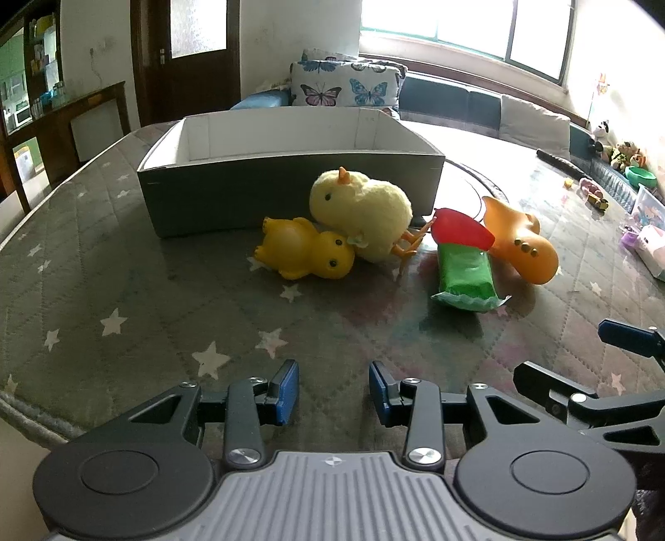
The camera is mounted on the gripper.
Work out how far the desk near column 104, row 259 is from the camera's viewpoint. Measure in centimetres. 23.1 centimetres
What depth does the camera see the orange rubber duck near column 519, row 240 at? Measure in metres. 0.225 metres
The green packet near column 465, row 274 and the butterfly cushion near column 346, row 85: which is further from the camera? The butterfly cushion
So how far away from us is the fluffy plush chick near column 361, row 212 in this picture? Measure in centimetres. 19.5 centimetres
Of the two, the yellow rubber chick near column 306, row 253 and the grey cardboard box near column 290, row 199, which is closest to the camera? The yellow rubber chick
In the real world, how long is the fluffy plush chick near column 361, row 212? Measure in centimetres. 8.6 centimetres
